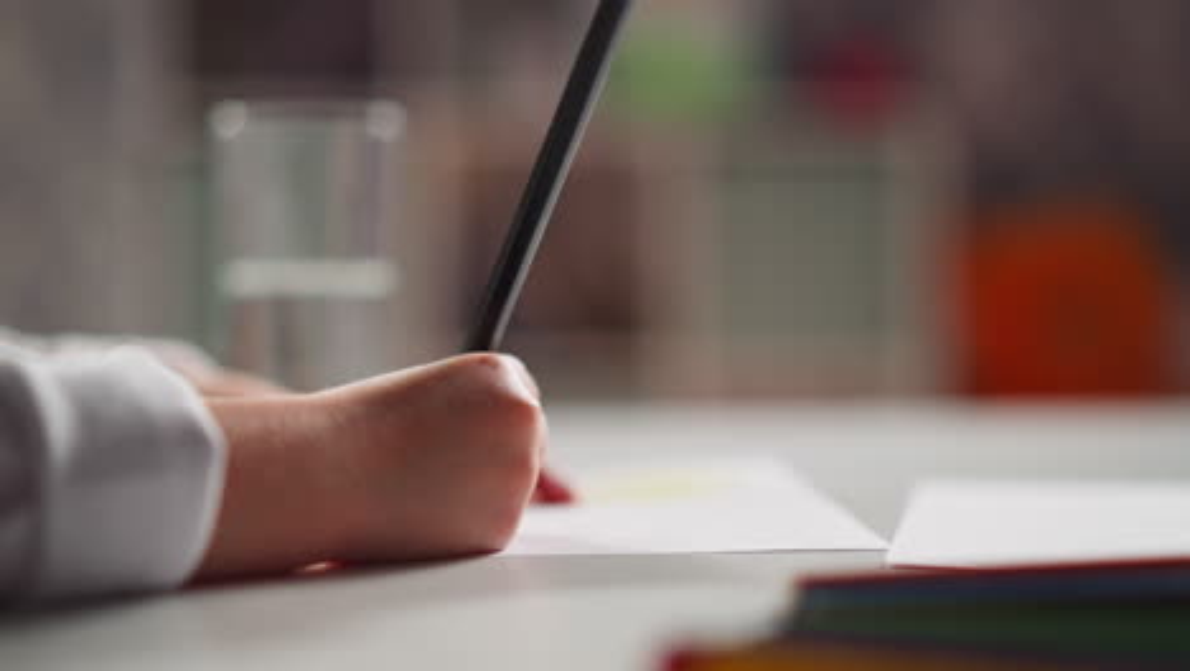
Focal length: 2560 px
how wide the white cuff is?
6.0 centimeters.

What would you say the width of the glass of water on table at 306,237 is?
7.1 centimeters.

So how far away from us is the glass of water on table at 306,237 in this picture?
103.8 centimeters.

Let me check the distance from the white cuff at 120,476 to the glass of water on table at 306,237.
42.0 centimeters.

Which is closest to the camera between the white sheet of paper at 695,512 and the white cuff?
The white cuff.

